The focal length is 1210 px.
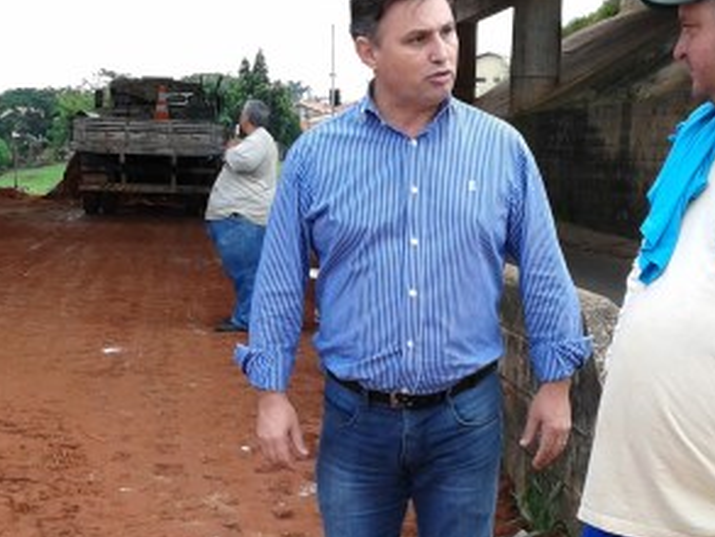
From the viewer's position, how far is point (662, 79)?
60.8 ft

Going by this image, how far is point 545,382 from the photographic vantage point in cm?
291

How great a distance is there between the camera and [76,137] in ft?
62.0

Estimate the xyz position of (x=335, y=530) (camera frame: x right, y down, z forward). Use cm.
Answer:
(-5, 61, 279)

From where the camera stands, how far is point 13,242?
1477 cm

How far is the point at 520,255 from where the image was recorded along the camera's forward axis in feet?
9.57

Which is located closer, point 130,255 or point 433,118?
point 433,118

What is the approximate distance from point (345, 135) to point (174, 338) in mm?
6591

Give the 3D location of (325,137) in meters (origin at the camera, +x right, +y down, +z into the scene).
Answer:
(-0.07, -0.30, 2.80)

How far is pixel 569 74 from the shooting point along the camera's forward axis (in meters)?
25.1

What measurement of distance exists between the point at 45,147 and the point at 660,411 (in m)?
52.3

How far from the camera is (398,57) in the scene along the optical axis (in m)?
2.70

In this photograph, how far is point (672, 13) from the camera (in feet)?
7.58

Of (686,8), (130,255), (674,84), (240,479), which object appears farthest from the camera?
(674,84)

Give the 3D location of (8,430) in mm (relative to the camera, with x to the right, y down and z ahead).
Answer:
(-1858, 863, 6377)

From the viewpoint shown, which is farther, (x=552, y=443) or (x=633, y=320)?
(x=552, y=443)

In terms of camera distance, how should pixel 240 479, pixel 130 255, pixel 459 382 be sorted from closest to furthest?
1. pixel 459 382
2. pixel 240 479
3. pixel 130 255

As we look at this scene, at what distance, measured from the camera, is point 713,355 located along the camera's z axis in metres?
2.08

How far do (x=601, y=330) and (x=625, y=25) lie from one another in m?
24.4

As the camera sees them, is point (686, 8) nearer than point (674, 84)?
Yes

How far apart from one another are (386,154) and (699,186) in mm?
788

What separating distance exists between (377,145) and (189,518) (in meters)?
2.81

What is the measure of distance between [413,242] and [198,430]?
4.09 m
